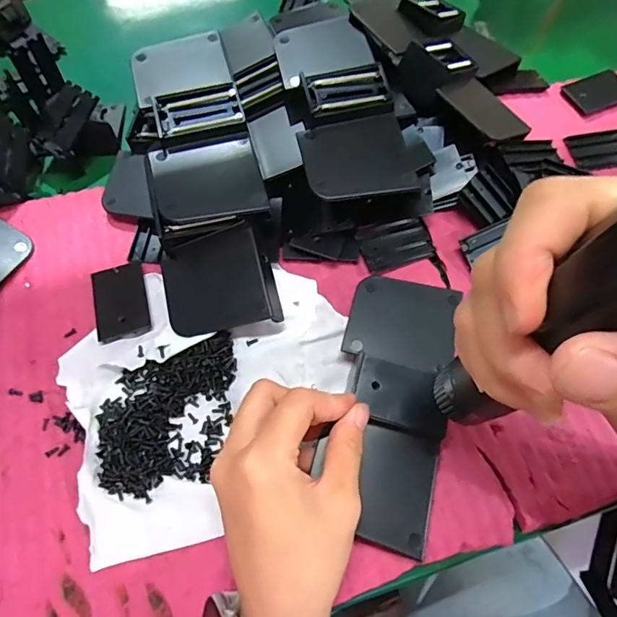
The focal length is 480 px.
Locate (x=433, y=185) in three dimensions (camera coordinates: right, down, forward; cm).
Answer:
(9.4, -9.2, 36.2)

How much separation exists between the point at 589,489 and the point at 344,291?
19.4 cm

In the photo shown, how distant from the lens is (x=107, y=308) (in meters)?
0.33

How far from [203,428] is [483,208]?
0.821 feet

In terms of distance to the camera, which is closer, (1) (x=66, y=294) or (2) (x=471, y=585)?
(1) (x=66, y=294)

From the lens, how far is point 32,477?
28.9 centimetres

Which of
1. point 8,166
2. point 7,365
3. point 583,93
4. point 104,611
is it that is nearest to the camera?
point 104,611

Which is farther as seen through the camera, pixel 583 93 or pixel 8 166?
pixel 583 93

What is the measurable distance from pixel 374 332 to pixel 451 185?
0.434 feet

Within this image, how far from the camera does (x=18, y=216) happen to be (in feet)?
1.21

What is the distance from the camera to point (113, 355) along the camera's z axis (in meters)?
0.32

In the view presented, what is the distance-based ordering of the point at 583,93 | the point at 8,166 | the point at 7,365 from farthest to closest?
1. the point at 583,93
2. the point at 8,166
3. the point at 7,365

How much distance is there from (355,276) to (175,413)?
15.5cm

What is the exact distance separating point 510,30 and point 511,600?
67.7cm

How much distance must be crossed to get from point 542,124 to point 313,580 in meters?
0.39

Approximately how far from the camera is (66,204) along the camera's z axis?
0.38 metres

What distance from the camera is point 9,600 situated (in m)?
0.27

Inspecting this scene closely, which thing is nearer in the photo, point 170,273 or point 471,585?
point 170,273

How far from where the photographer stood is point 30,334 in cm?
32.8

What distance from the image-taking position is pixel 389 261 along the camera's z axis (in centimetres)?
35.2

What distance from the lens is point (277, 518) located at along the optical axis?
212 mm

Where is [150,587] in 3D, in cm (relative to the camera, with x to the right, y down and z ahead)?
(-8.8, 15.6, 27.0)

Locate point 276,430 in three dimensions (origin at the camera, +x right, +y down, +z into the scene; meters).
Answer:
(-0.015, 0.057, 0.226)
